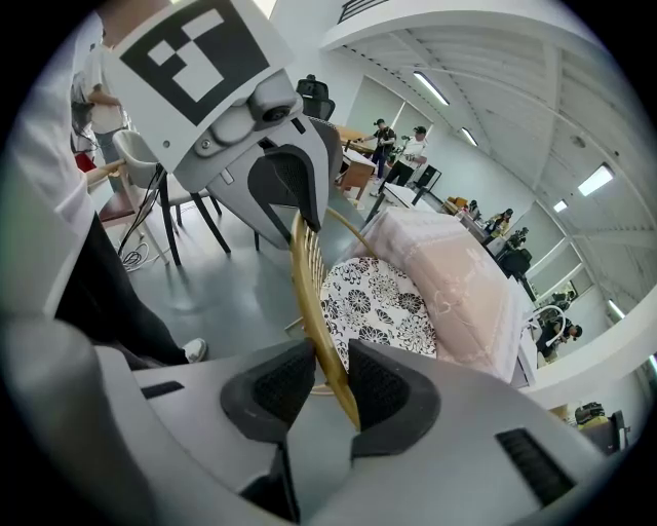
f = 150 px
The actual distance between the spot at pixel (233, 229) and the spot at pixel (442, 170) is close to 6421 mm.
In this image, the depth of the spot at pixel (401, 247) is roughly 433 mm.
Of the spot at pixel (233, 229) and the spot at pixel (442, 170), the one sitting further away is the spot at pixel (442, 170).
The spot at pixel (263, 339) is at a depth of 685 mm.
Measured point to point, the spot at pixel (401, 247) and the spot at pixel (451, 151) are 6305 mm apart.
